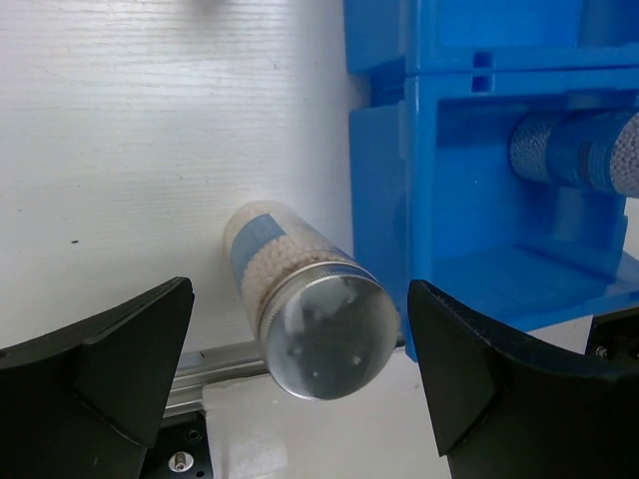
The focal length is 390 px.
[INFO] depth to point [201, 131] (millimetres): 257
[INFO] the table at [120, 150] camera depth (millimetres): 246
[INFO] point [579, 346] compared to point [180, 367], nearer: point [180, 367]
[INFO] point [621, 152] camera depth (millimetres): 243
